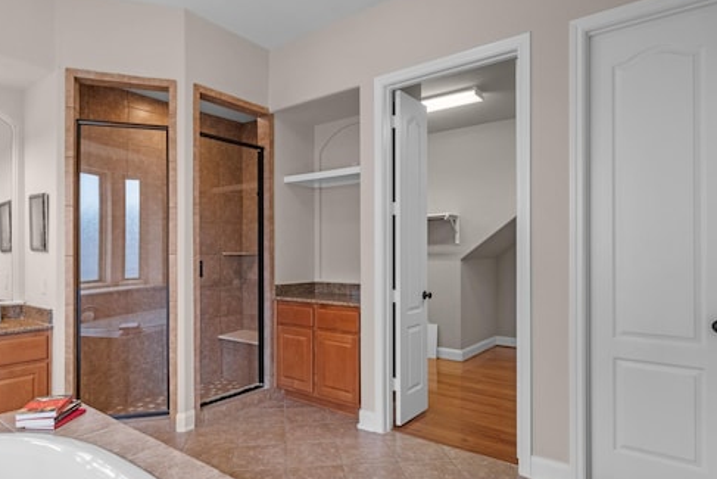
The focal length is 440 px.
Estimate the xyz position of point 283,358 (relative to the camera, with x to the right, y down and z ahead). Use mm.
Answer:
(-627, 987, 3604)

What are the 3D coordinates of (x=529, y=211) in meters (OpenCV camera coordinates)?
(0.91, -0.15, 2.44)

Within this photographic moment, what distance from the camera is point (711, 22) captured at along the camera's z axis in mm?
2071

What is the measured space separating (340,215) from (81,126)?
213 centimetres

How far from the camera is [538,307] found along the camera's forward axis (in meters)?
2.40

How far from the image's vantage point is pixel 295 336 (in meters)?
3.54

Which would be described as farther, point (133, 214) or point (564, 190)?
point (133, 214)

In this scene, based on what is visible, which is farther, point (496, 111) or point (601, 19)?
point (496, 111)

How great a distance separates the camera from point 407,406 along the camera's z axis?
3085 millimetres

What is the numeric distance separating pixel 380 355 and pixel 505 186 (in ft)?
8.66

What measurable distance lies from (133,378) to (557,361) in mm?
2838

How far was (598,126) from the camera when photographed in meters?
2.32

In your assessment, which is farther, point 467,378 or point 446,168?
point 446,168

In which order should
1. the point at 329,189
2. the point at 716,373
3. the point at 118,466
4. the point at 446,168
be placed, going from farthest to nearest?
the point at 446,168 → the point at 329,189 → the point at 716,373 → the point at 118,466

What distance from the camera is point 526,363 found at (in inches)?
94.9

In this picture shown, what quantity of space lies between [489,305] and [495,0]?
375 centimetres

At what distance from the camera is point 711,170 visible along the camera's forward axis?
2056 millimetres

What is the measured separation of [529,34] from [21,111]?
329 centimetres

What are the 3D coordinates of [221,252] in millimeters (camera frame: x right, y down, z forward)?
(-1154, 113, 3647)

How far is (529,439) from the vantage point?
2.38 m

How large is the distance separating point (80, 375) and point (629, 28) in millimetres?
3744

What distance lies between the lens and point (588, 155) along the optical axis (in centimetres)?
233

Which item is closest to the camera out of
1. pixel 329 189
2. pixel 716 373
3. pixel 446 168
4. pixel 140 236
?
pixel 716 373
